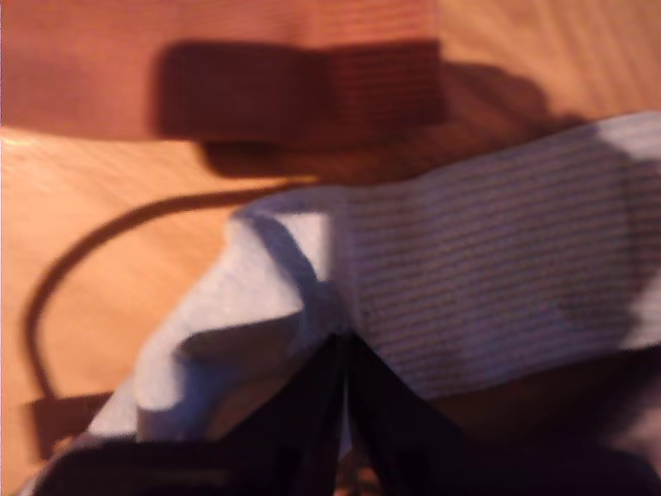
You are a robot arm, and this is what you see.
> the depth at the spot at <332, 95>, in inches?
4.3
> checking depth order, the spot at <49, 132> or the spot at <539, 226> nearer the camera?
spot at <49, 132>
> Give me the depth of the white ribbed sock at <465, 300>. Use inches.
5.1
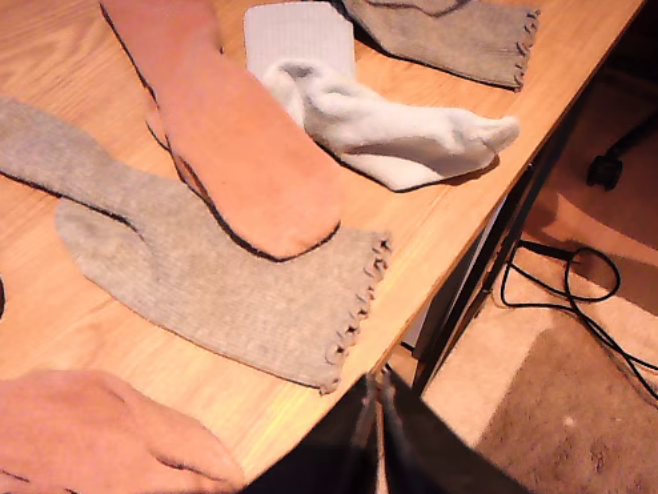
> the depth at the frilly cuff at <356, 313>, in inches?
10.9
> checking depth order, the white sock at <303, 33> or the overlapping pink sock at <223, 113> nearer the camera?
overlapping pink sock
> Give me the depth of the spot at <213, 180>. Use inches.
11.8
